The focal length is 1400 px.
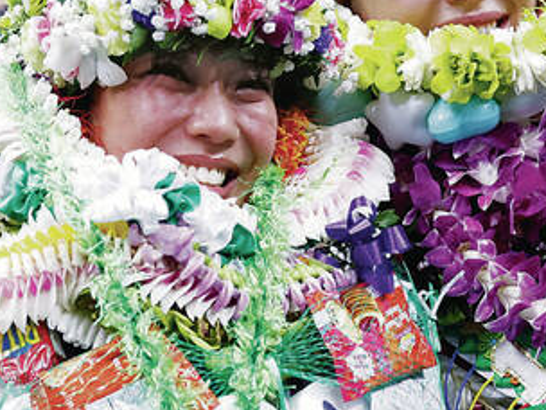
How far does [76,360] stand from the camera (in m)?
1.48

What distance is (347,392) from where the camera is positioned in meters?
1.52

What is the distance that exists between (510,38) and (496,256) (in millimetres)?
275

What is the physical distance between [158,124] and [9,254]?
22 cm

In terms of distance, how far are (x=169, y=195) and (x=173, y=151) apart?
99 millimetres

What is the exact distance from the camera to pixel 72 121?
5.20ft

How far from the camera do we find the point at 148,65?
1.56m

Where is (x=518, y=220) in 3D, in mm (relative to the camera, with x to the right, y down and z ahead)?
(320, 20, 1830)

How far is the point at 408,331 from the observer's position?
5.21 ft

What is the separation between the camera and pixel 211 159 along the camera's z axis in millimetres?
1557

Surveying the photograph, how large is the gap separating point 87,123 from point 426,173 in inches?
17.5

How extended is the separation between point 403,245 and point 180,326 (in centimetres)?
32

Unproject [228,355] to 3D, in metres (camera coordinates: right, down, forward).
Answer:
(-0.05, 0.16, 1.49)

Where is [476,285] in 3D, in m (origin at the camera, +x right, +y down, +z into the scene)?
(0.26, 0.10, 1.76)

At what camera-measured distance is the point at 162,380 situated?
1427 millimetres

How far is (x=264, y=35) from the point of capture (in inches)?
61.5

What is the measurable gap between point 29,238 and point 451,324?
1.94 feet

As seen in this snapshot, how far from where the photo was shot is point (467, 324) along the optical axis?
1.80 m
